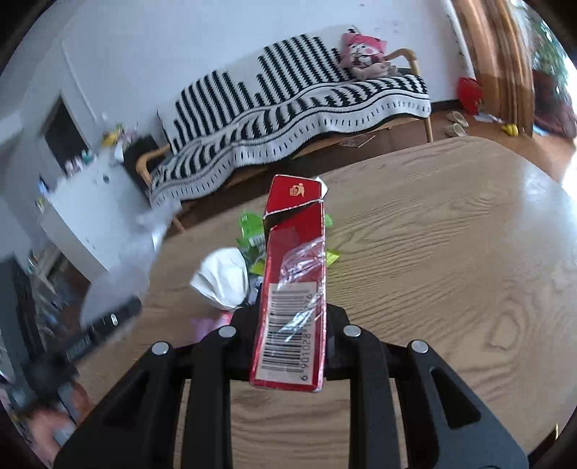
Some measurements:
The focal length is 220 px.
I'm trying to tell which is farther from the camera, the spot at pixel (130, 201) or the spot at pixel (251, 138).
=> the spot at pixel (130, 201)
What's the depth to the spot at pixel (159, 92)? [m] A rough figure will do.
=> 1.3 m
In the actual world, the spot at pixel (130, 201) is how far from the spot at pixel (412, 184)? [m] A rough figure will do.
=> 1.8 m
